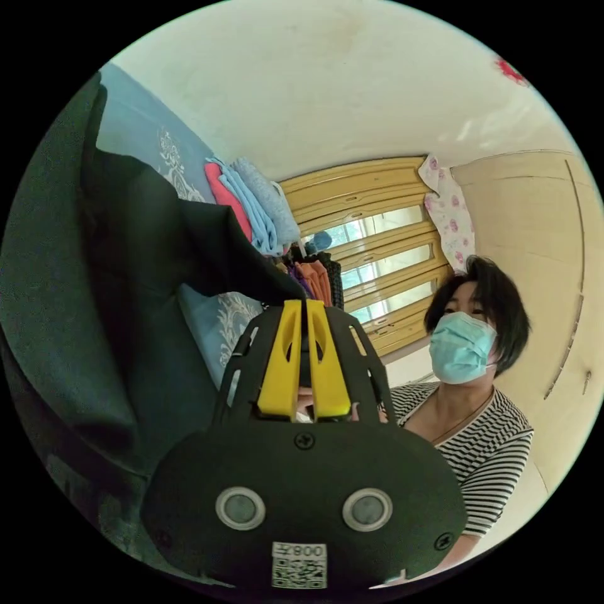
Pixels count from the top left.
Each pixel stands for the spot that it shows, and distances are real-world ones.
Give an estimate of the distance between the spot at (302, 210) and the spot at (208, 397). Roughly is fine. Answer: approx. 113 cm
Tell me how far into the scene the spot at (208, 397) sits, measured from the camera. Roughly is fine. Answer: approx. 16 cm
Can you tell how far the spot at (257, 243) is from the camera? Roughly is fine. Answer: approx. 43 cm
Distance from camera to the spot at (328, 248): does it exceed 200 cm? Return a boolean. Answer: false
